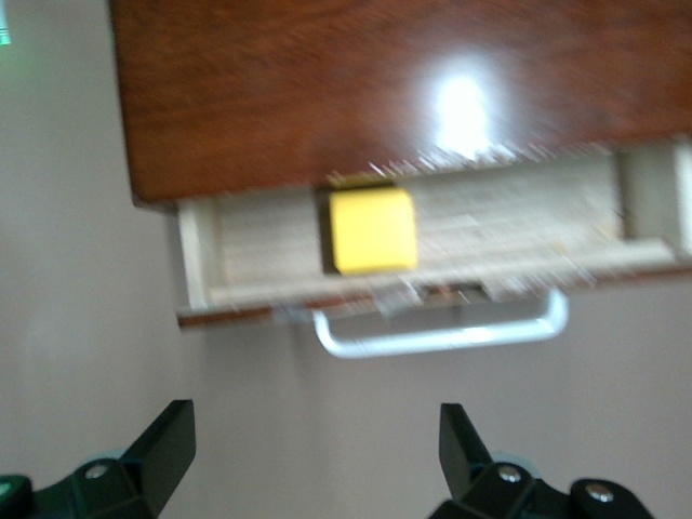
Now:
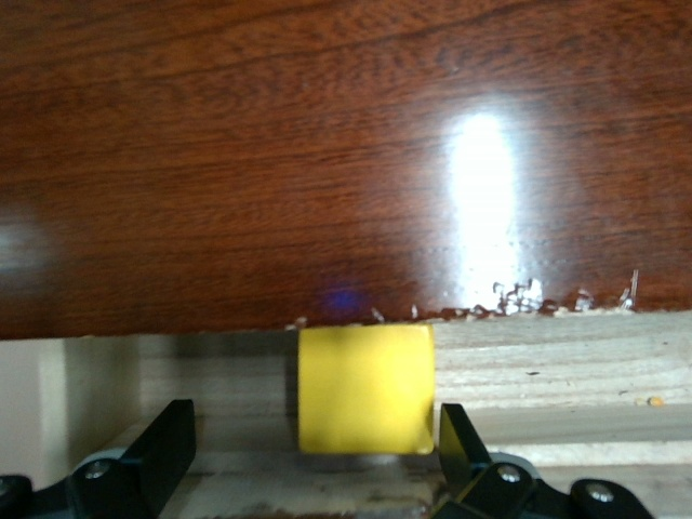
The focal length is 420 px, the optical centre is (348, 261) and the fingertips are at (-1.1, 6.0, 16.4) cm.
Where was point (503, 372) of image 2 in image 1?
[457, 233]
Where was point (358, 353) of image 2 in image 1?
[369, 210]
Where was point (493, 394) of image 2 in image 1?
[452, 247]
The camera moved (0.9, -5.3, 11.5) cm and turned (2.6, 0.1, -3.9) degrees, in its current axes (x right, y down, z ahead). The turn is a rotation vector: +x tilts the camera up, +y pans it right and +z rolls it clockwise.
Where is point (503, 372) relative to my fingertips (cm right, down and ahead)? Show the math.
In image 1: (457, 233)
Lens distortion: small
Corrected for the turn = (457, 233) rotated by (-2.6, -0.1, 3.9) degrees = (457, 260)
Disparity in y = 260 - 372 = -112 px
Pixels from centre = 260 - 261 = -1 px
Depth = (focal length * move down - pixels from centre * move ahead) / disparity = (420 * (-5.3) - (-1) * 11.5) / (-112) = (-2226 - (-11.5)) / (-112) = -2214.5 / (-112) = 19.8 cm
Right of the camera = (x - centre x) * depth / focal length = (503 - 348) * 19.8 / 420 = 7.3 cm
Down from the camera = (y - centre y) * depth / focal length = (372 - 261) * 19.8 / 420 = 5.2 cm
From the fingertips = (right, down, depth) - fingertips = (7.3, 5.2, 19.8) - (-1.1, 6.0, 16.4) = (8.4, -0.8, 3.4) cm
Between the fingers? no
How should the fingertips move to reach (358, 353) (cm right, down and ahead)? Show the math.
In image 1: (369, 210)
Lens distortion: small
Corrected for the turn = (369, 210) rotated by (-2.6, -0.1, 3.9) degrees = (371, 231)
Disparity in y = 231 - 353 = -122 px
Pixels from centre = 231 - 261 = -30 px
Depth = (focal length * move down - pixels from centre * move ahead) / disparity = (420 * (-5.3) - (-30) * 11.5) / (-122) = (-2226 - (-345)) / (-122) = -1881 / (-122) = 15.4 cm
Right of the camera = (x - centre x) * depth / focal length = (358 - 348) * 15.4 / 420 = 0.4 cm
Down from the camera = (y - centre y) * depth / focal length = (353 - 261) * 15.4 / 420 = 3.4 cm
From the fingertips = (right, down, depth) - fingertips = (0.4, 3.4, 15.4) - (-1.1, 6.0, 16.4) = (1.5, -2.6, -1.0) cm
Between the fingers? no
